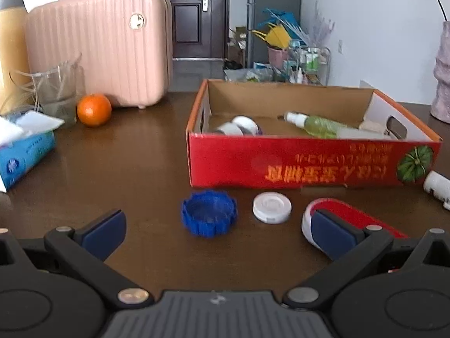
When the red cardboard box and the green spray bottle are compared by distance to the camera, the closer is the red cardboard box.
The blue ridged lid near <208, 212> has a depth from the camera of 11 inches.
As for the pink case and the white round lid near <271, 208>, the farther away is the pink case.
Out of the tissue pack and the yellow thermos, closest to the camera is the tissue pack.
